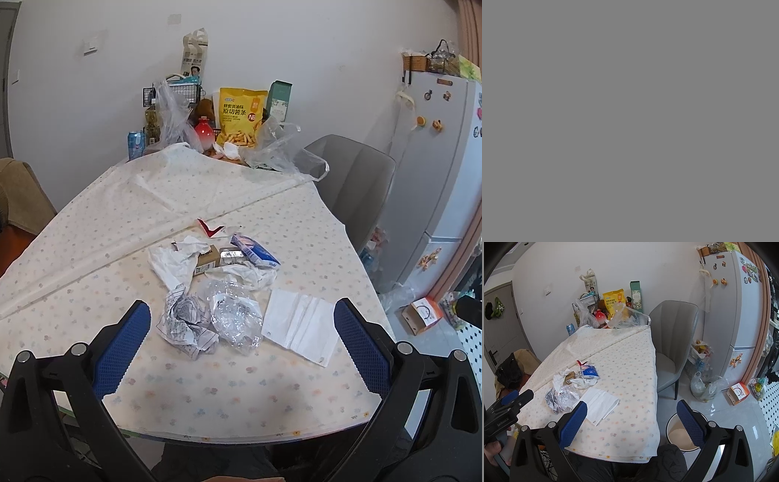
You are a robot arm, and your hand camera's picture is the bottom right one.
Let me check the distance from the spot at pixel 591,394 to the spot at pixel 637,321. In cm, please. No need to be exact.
Somewhere around 56 cm.

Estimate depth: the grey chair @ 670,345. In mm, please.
Around 860 mm.

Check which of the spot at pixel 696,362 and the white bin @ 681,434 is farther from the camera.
That's the spot at pixel 696,362.

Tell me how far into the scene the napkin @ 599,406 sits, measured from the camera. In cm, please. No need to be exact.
28 cm or so.

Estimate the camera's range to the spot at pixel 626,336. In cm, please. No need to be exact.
I'd estimate 61 cm.

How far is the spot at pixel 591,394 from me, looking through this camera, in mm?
The depth is 317 mm.

